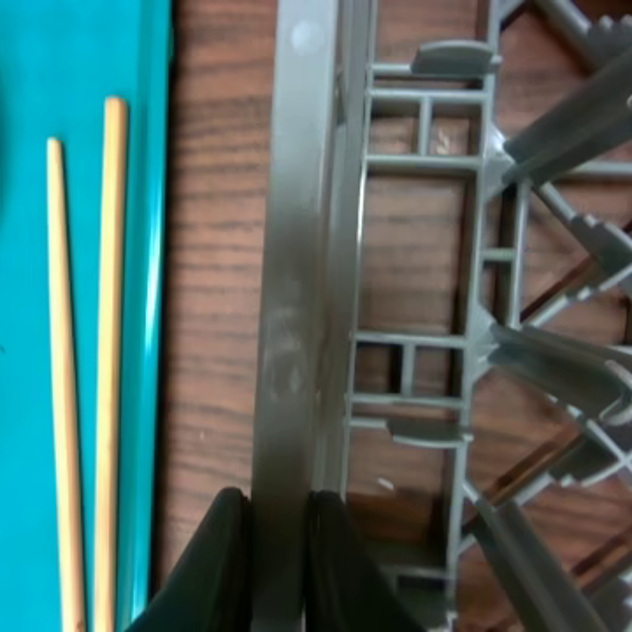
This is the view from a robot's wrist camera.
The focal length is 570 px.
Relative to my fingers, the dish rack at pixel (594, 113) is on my right.
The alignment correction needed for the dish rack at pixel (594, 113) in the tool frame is 7.4 cm to the right and 5.9 cm up.
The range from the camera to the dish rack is 13.2 cm.
